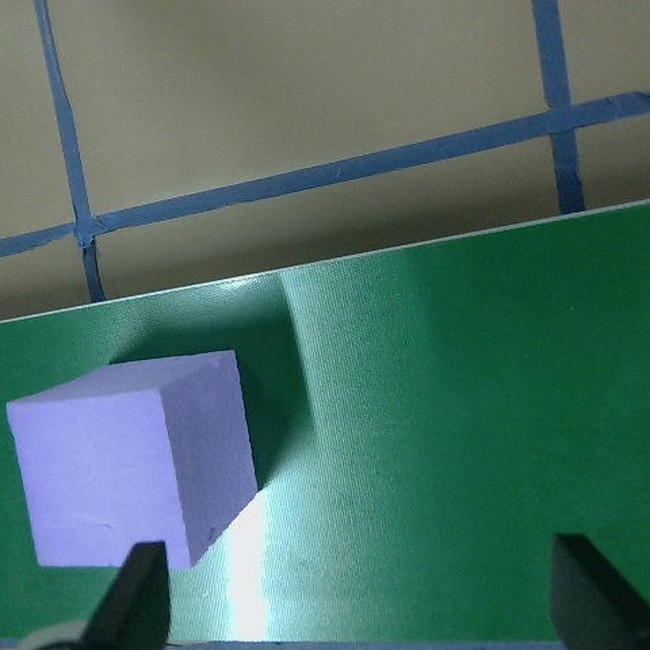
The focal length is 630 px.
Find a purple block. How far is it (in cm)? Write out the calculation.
Location: (136, 452)
Opposite edges: (24, 486), (249, 450)
Apparent size = sqrt((249 - 24)^2 + (486 - 450)^2) = 228 px
Actual size: about 8.1 cm
Depth = focal length * actual size / apparent size = 630 * 8.1 / 228 = 22.4 cm
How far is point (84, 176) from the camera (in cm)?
33.6
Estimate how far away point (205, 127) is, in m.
0.314
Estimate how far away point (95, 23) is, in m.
0.324
